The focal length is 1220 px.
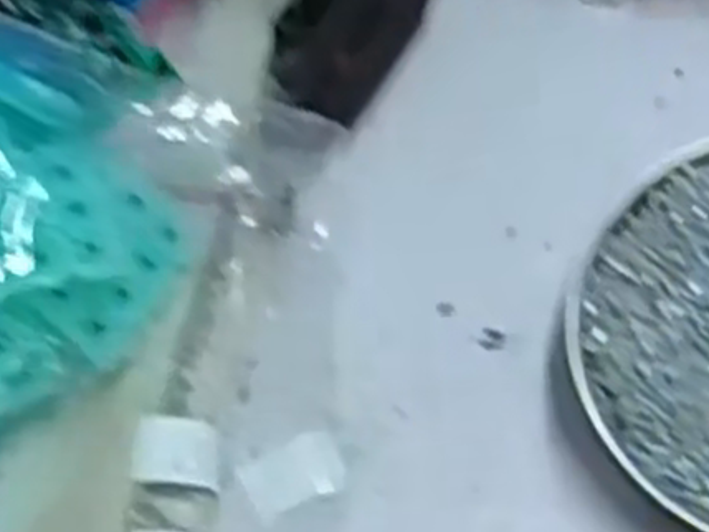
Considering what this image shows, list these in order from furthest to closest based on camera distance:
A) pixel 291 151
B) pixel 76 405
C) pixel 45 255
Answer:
pixel 291 151 > pixel 76 405 > pixel 45 255

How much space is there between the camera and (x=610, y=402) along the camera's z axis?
0.343m

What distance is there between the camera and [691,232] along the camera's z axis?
36.0 cm

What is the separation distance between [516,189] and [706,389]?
10.0 centimetres

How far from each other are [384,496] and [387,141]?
12.4 cm

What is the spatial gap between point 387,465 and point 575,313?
7.2 centimetres

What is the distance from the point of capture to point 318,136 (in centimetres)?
41.1

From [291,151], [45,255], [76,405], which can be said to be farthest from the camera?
[291,151]

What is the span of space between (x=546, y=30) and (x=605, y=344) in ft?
0.452

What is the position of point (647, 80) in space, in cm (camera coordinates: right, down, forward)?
(10.1, -6.4, 42.6)

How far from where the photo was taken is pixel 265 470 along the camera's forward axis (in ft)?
1.195

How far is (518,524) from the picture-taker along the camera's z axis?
1.138ft

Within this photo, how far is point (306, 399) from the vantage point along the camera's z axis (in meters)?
0.375

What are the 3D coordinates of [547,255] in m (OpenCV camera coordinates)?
(0.062, -0.003, 0.391)

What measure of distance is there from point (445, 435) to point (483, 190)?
0.088 m

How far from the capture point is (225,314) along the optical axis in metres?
0.385

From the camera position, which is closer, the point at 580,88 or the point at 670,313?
the point at 670,313

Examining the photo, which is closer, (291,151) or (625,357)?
(625,357)

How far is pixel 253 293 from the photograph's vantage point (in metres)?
0.388

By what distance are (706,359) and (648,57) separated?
0.132 m

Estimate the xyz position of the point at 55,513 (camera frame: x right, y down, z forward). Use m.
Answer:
(-0.087, 0.072, 0.354)

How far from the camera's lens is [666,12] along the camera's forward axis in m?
0.438

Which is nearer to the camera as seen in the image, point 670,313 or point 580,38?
point 670,313
